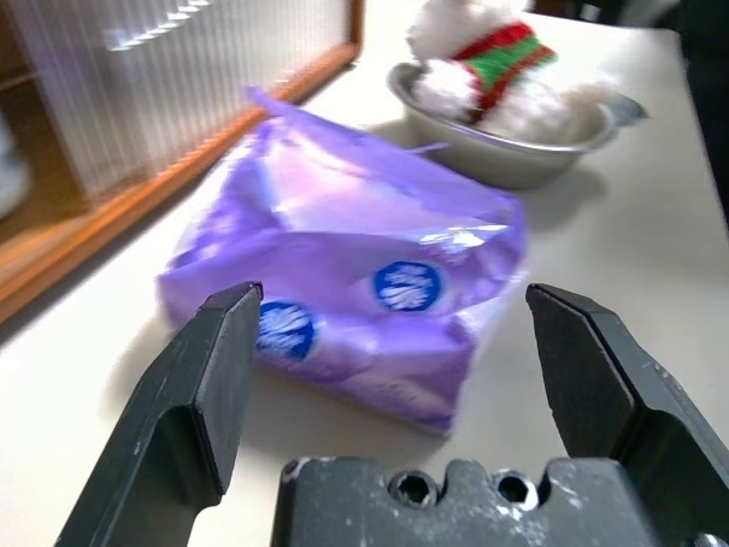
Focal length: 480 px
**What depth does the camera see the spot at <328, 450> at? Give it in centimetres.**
~16.5 centimetres

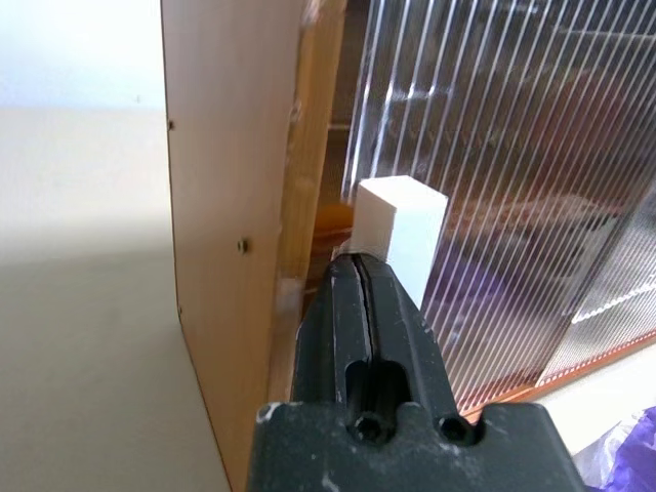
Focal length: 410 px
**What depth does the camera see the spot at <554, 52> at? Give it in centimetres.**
~11.8 centimetres

